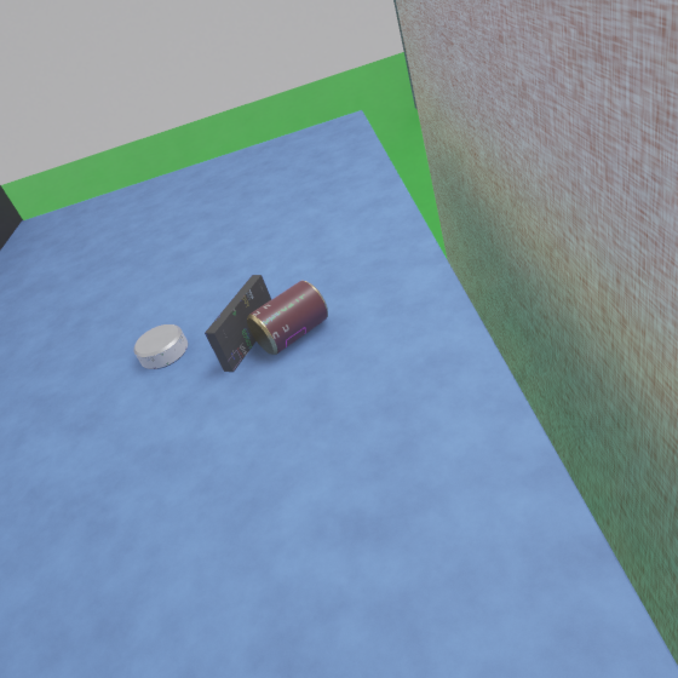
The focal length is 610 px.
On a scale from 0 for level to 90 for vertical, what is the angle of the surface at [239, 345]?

90 deg.

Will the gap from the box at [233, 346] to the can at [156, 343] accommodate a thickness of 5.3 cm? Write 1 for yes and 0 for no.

1

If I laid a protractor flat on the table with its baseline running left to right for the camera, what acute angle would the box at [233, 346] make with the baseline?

67 deg.

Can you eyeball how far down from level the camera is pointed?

35 deg.

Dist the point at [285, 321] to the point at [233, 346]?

9.5 cm.

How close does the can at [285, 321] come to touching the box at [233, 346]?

0.8 cm.

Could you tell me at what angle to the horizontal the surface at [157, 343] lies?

1 deg.

